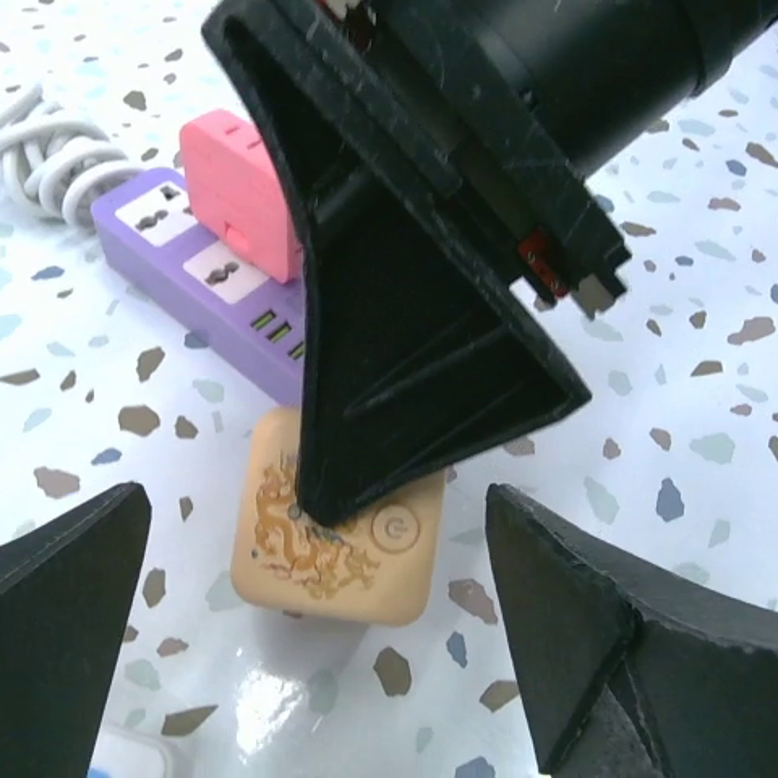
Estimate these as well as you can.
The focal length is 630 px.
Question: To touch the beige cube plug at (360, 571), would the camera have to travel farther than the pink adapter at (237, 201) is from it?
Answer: No.

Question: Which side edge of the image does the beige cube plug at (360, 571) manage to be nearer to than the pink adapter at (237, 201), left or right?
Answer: Right.

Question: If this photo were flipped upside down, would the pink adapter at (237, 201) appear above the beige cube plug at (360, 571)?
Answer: No.

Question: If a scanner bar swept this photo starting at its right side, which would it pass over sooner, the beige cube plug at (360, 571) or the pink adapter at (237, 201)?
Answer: The beige cube plug.

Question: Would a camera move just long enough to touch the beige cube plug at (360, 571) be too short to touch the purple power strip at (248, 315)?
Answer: Yes.

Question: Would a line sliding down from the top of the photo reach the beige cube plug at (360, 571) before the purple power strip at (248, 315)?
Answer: No.

